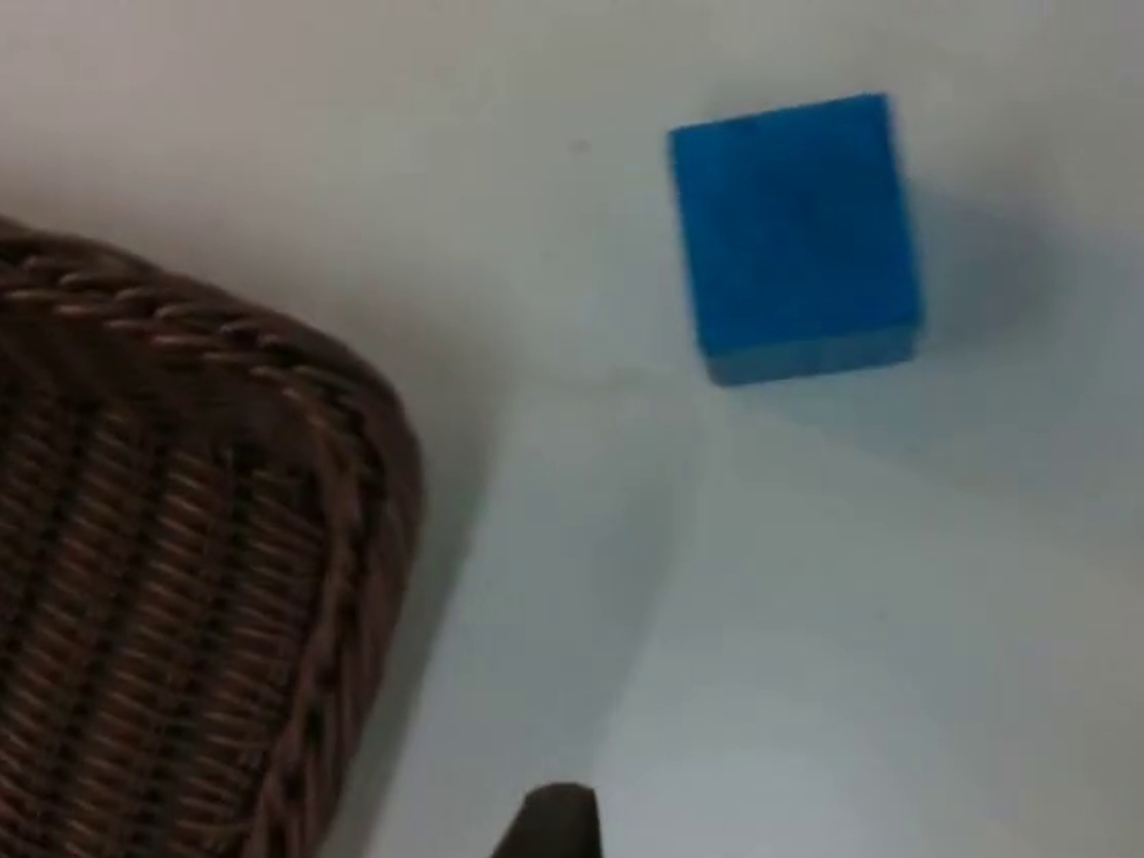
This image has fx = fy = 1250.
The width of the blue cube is 4.8 centimetres.
